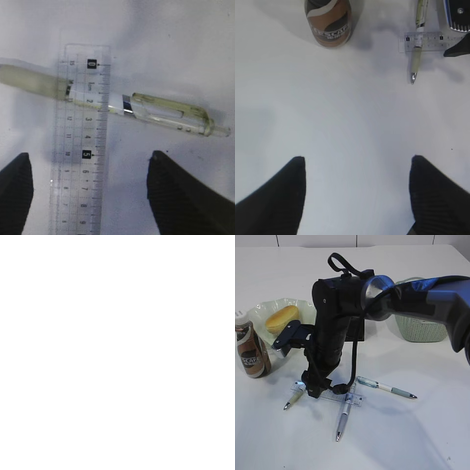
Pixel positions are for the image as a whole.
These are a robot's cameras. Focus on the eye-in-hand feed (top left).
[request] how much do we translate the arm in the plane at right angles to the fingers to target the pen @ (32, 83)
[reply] 0.031 m left and 0.030 m up.
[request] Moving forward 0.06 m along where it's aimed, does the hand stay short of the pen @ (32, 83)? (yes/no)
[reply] No.
